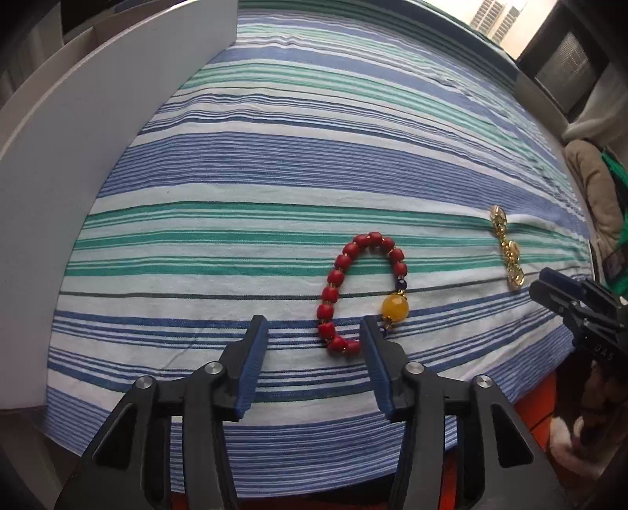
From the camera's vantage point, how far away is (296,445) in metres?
0.107

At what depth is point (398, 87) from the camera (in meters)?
0.236

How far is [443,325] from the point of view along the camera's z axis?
0.144 meters

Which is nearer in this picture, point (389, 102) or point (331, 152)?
point (331, 152)

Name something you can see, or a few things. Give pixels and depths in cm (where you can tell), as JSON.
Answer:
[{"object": "red bead bracelet", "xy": [355, 286]}, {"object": "striped cloth", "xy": [275, 164], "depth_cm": 16.1}, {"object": "white board", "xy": [98, 137]}, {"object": "gold jewelry", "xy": [508, 250], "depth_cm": 17.9}]

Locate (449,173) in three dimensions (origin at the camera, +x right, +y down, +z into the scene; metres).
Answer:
(0.129, -0.081, 0.193)

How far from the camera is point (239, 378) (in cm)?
7.4

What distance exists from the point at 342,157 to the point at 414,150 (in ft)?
0.252

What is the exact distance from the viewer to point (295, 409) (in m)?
0.115

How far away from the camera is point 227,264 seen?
13.5cm

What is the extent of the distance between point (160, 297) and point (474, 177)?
0.952ft

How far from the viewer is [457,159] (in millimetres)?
204

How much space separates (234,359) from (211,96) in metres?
0.221

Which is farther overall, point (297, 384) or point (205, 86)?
point (205, 86)

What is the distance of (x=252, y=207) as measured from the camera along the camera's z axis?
0.149 metres

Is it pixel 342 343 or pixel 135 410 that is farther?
pixel 342 343

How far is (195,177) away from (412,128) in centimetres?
20.6

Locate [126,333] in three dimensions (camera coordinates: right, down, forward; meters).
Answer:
(-0.112, 0.045, 0.109)
